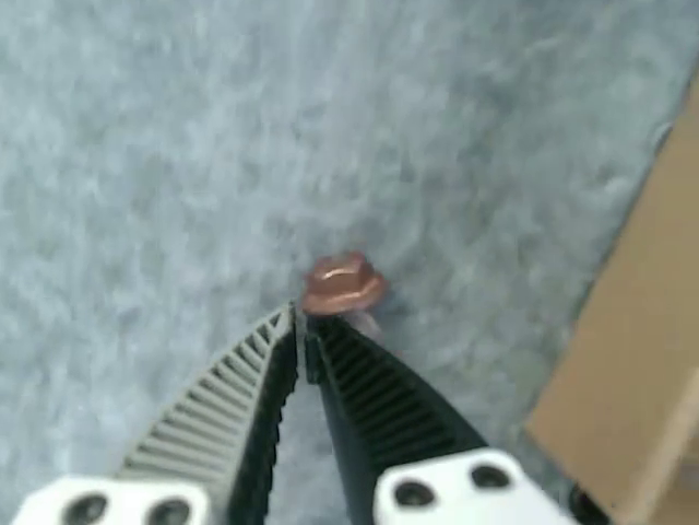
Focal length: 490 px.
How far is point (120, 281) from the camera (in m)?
0.110
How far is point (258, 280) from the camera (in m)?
0.113
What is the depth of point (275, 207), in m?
0.111
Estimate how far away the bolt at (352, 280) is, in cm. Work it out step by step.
Actual size ≈ 1.8 cm
Endpoints: (303, 291), (381, 275)
Apparent size = √((381 - 303)² + (291 - 275)²) = 80 px
Depth = focal length · actual size / apparent size = 490 · 1.8 / 80 = 11.0 cm
